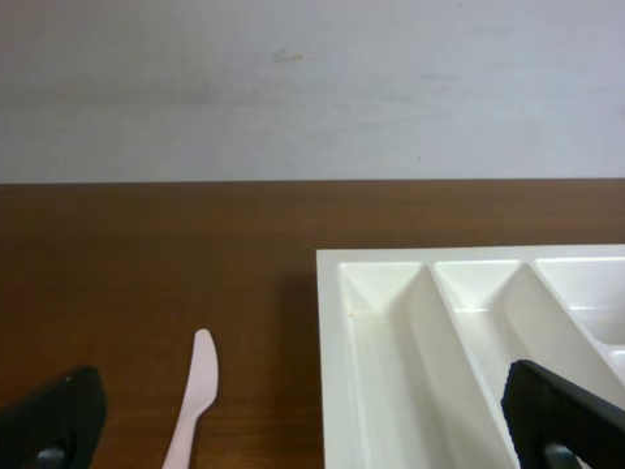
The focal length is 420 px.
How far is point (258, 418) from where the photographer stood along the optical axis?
27.7 centimetres

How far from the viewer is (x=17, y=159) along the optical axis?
1.972ft

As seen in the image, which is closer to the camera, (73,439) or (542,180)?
(73,439)

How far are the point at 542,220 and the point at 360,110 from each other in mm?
267

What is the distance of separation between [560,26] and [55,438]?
0.641 m

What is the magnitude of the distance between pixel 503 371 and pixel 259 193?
37.6 cm

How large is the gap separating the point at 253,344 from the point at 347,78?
0.373 meters

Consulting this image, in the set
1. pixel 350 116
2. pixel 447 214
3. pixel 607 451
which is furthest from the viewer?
pixel 350 116

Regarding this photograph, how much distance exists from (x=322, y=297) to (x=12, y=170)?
557 millimetres

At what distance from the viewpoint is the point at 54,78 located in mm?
549

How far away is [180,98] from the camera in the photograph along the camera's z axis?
561mm

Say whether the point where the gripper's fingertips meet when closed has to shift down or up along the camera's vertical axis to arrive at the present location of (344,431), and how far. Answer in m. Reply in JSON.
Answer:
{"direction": "down", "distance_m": 0.065}

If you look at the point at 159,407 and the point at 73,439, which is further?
the point at 159,407

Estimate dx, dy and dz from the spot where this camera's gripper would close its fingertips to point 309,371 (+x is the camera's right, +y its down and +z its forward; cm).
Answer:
(0.0, 6.7, 21.5)

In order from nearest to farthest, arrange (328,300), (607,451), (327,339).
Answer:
(607,451) → (327,339) → (328,300)

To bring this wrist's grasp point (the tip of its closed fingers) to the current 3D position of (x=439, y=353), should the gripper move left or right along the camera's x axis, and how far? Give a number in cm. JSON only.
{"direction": "right", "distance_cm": 9.2}

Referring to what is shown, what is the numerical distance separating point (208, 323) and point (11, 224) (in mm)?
337

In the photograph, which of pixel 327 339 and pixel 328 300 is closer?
pixel 327 339

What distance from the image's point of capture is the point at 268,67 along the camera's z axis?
0.544 meters

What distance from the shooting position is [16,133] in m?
0.583

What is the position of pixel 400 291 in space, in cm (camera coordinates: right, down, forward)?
(7.4, 4.8, 36.0)

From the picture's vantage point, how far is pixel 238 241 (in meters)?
0.473

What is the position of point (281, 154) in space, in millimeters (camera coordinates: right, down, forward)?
(-44, -113, 600)

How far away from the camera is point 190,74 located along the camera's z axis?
548 mm

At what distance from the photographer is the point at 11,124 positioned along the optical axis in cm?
57.7

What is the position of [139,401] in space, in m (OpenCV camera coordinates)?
(-0.119, 0.115, 0.288)

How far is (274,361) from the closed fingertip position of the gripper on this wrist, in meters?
0.234
